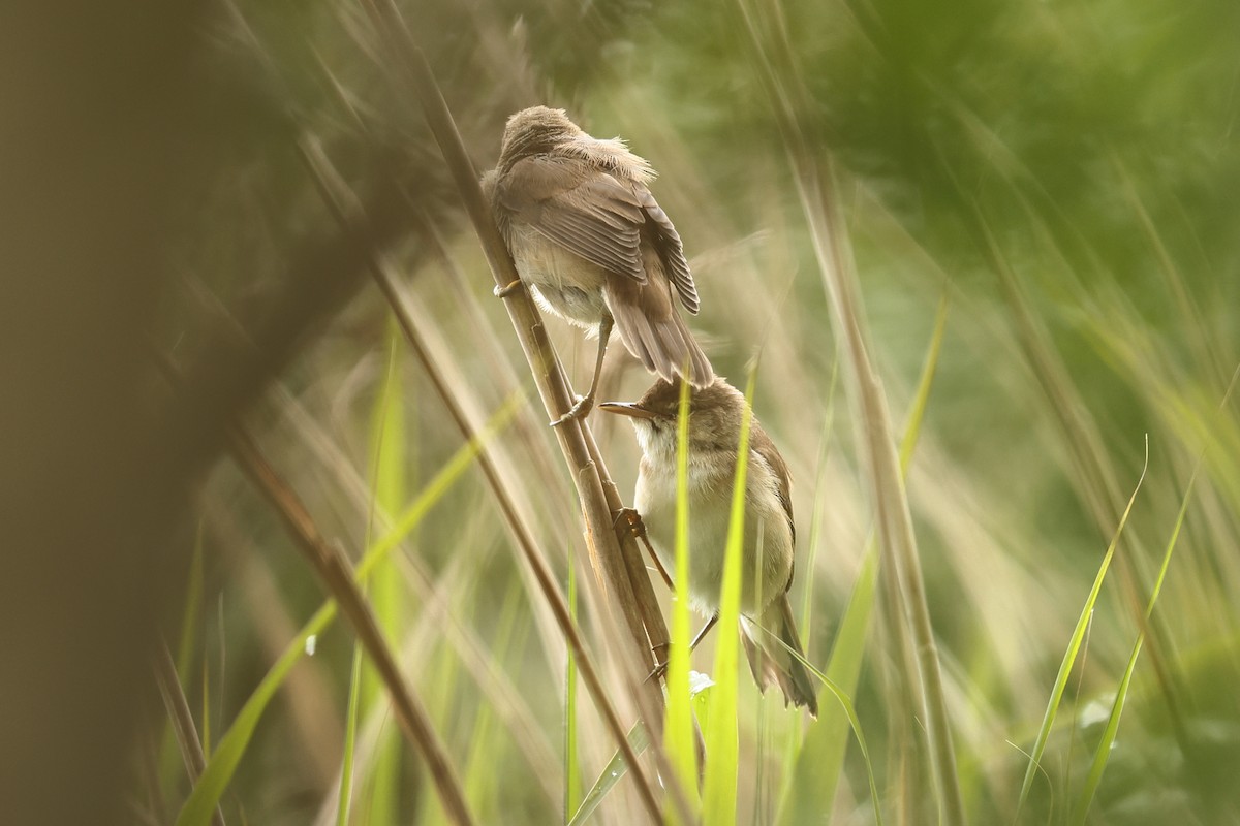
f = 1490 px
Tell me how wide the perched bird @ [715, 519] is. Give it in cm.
Approximately 4.5 centimetres.
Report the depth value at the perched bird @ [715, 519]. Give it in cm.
Approximately 46.4 centimetres.
